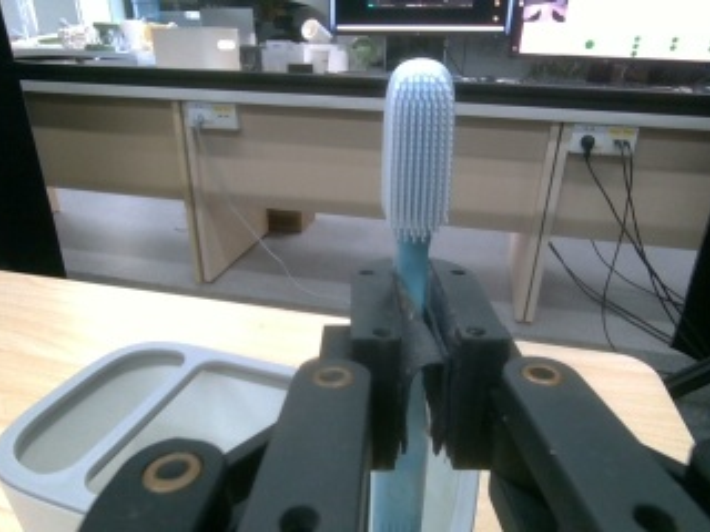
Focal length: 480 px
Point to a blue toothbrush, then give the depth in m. (420, 156), 0.09 m
